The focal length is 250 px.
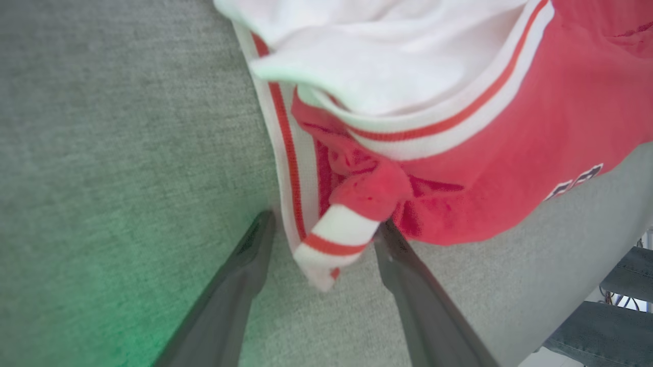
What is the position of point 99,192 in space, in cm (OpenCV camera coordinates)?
(-6.4, 0.5, 6.9)

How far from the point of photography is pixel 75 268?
69 mm

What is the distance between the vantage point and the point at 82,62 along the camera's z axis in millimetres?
65

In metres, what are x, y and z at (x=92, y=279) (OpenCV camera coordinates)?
(-0.067, 0.031, 0.070)

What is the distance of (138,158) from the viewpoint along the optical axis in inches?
2.84

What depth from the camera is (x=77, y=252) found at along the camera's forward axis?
69 mm

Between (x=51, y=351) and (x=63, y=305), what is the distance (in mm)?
15

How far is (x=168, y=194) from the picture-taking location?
76 millimetres

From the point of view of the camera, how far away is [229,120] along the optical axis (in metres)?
0.080

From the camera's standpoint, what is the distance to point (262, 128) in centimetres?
8.4

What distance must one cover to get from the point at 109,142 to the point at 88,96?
1.3cm

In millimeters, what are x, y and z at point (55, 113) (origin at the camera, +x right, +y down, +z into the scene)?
(-71, -17, 64)

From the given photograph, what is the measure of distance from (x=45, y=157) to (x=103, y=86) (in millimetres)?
25

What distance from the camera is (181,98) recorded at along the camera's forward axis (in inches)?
2.92

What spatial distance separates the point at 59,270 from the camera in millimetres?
67

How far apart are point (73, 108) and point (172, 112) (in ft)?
0.080

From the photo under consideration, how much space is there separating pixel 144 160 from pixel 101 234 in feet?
0.081

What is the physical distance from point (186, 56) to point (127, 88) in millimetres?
19
